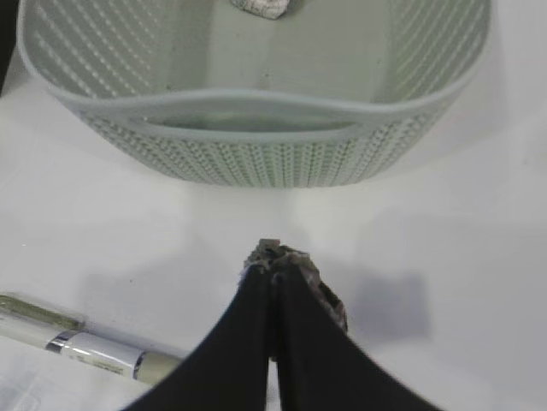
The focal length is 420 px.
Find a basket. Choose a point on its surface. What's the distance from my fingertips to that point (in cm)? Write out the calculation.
Where the fingertips would meet: pixel (270, 277), depth: about 12.1 cm
Basket: pixel (215, 93), depth: about 10.7 cm
Ahead = object depth - fingertip depth = 10.7 - 12.1 = -1.4 cm
Right of the fingertips: about -1.4 cm
Down from the fingertips: about -5.0 cm
Straight-line distance = sqrt(ahead^2 + right^2 + down^2) = sqrt((-1.4)^2 + (-1.4)^2 + (-5.0)^2) = 5.4 cm
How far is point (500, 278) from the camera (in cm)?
18.5
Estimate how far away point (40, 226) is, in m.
0.21
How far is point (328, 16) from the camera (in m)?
0.24
